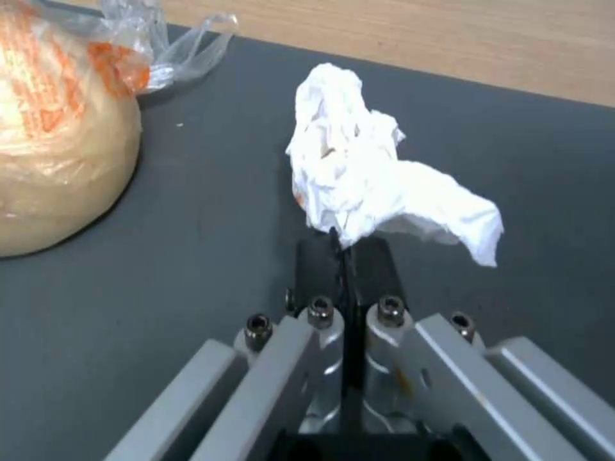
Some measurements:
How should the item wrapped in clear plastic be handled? Gently, without squeezing or tearing the wrapping.
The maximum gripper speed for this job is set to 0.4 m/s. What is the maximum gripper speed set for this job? The maximum gripper speed is set to 0.4 m/s.
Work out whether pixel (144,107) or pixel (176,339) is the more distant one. pixel (144,107)
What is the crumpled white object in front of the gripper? It appears to be a used, crumpled paper tissue.
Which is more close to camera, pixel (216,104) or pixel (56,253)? pixel (56,253)
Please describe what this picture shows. A robotic gripper is positioned at a crumpled white tissue on a dark surface, with a pale, rounded item in clear plastic with orange printing to the left.
